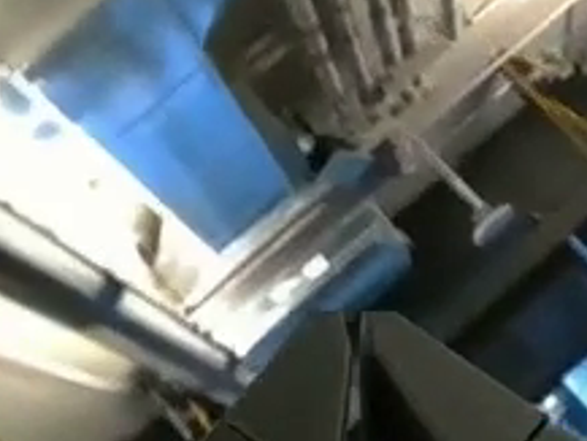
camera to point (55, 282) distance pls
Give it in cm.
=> 231 cm
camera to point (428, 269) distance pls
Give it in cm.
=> 550 cm
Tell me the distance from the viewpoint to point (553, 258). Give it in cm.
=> 534 cm
